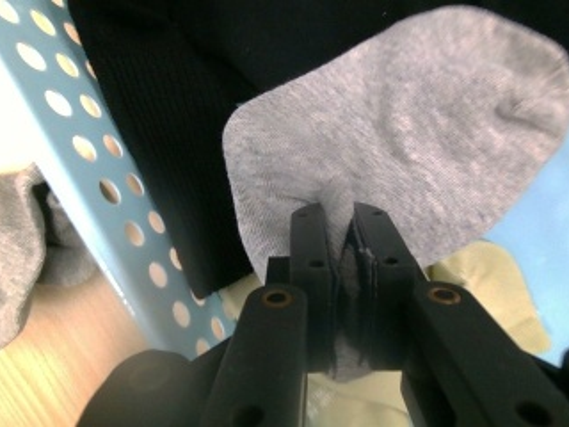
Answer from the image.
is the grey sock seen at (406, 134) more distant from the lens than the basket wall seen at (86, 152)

Yes.

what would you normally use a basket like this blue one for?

it's normally used for holding or carrying things like laundry.

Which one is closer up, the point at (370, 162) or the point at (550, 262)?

The point at (370, 162) is closest.

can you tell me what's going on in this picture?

a black gripper is pinching a grey sock over a blue basket with round holes, with black, pale yellow and light blue fabric around it and more grey fabric outside on a wooden surface.

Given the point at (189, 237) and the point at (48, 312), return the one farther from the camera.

The point at (48, 312), by depth.

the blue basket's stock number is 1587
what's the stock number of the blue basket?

it's 1587

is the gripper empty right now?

no, it's pinching a piece of grey fabric.

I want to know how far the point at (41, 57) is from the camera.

Approximately 120 mm.

